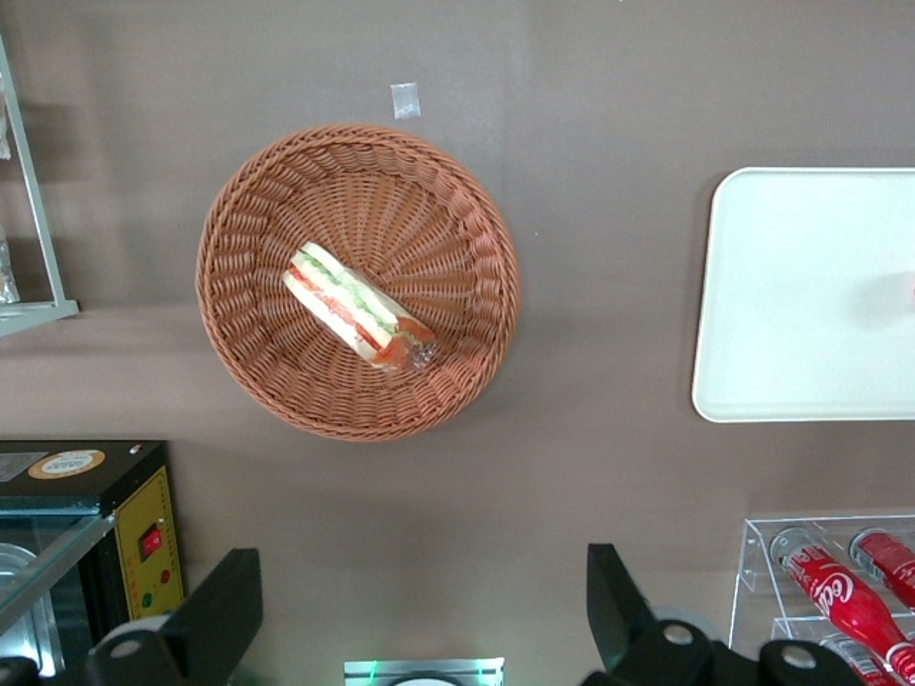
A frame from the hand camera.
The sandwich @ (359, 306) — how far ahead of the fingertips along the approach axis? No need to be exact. 12 inches
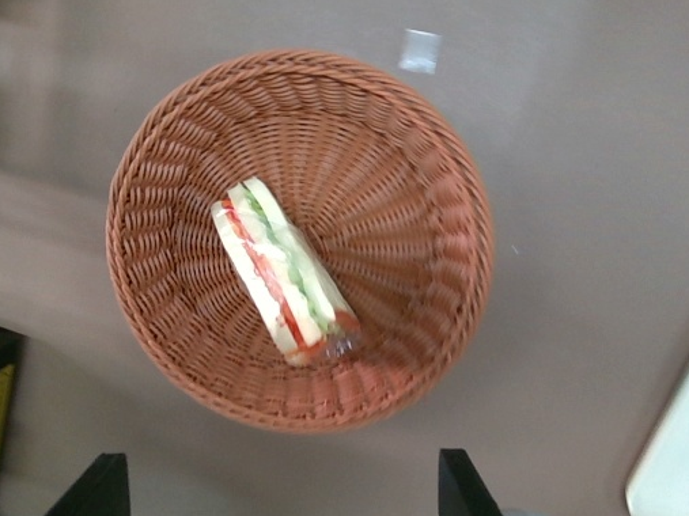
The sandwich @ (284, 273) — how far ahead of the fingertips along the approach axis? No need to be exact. 8 inches
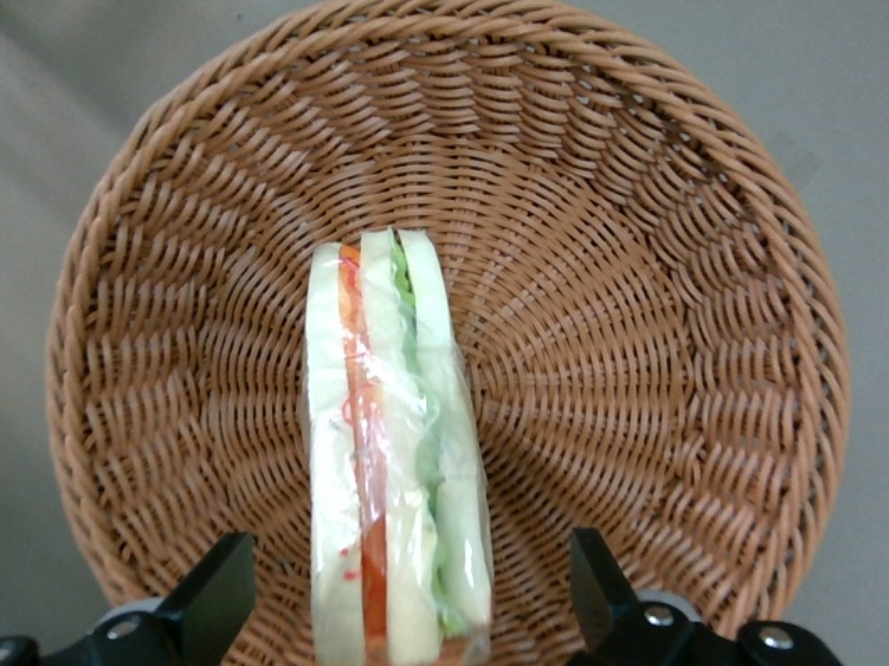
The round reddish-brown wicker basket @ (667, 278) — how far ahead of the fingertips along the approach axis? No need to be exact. 3 inches
